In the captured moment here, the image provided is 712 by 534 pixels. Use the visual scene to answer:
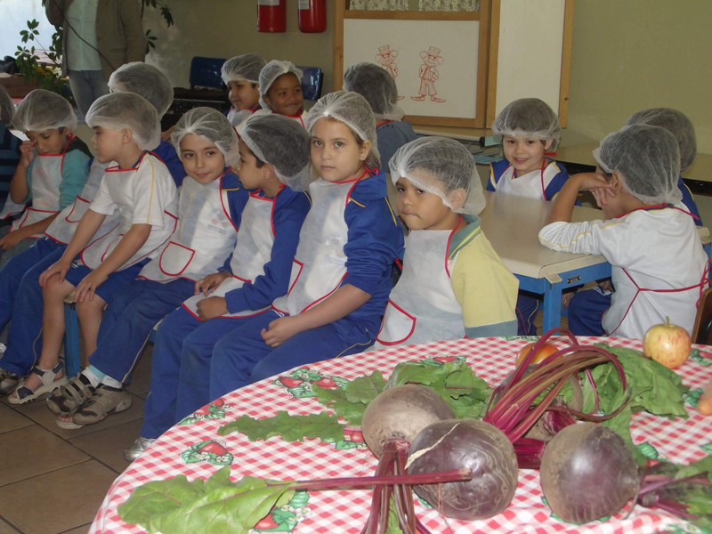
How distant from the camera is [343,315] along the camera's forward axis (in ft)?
7.60

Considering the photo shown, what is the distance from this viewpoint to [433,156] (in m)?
2.08

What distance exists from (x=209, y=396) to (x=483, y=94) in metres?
3.56

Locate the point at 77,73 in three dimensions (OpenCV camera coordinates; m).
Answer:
(-2.31, -1.61, 6.14)

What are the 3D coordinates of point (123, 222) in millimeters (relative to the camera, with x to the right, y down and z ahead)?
(-982, -186, 3125)

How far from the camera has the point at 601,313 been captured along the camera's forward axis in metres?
2.91

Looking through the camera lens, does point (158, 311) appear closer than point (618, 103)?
Yes

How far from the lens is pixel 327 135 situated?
7.91ft

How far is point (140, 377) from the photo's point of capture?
341 cm

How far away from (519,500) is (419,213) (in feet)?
3.92

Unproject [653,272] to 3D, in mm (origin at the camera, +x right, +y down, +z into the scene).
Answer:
(935, 18, 2326)

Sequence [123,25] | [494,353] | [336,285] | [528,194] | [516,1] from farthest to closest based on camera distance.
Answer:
1. [123,25]
2. [516,1]
3. [528,194]
4. [336,285]
5. [494,353]

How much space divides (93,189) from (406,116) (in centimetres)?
292

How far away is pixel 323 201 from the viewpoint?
2.40m

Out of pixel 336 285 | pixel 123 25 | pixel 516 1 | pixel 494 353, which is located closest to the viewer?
pixel 494 353

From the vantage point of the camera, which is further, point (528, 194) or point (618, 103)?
point (618, 103)

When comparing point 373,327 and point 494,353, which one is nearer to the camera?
point 494,353

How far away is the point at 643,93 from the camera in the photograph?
4824 millimetres

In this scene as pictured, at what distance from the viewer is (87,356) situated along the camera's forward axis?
3.14m

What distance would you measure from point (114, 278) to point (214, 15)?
5243 millimetres

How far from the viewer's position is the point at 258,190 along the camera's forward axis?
2645 mm

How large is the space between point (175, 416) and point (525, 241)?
1365 mm

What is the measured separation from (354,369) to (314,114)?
124 cm
